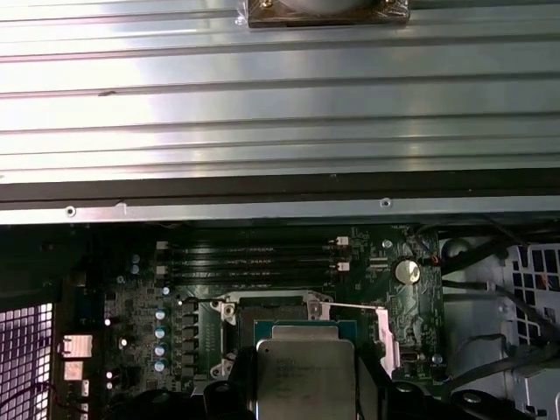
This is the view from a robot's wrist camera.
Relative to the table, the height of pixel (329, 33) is 0.000 m.
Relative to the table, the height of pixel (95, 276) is 0.031 m.
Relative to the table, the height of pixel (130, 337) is 0.031 m.
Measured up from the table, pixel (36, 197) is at 0.178 m.
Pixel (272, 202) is 0.177 m above the table.
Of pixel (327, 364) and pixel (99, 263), pixel (99, 263) is lower.
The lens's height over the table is 0.324 m.
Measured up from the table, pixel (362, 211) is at 0.176 m.
